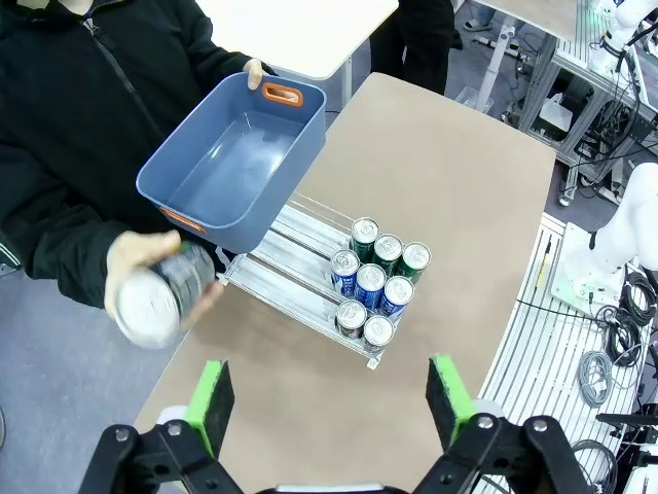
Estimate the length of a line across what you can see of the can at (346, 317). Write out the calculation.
Real size ≈ 4.8 cm
Endpoints: (337, 314), (363, 323)
Size in the image = √((363 − 337)² + (323 − 314)²) = 28 px
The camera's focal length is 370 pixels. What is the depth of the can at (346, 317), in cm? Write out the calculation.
Depth = focal length × real size ÷ size in the image = 370 × 4.8 ÷ 28 = 63.4 cm
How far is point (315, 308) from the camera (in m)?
0.754
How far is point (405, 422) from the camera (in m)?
0.663
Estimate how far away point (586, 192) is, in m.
1.843
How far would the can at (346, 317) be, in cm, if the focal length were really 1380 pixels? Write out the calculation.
Depth = focal length × real size ÷ size in the image = 1380 × 4.8 ÷ 28 = 236.6 cm
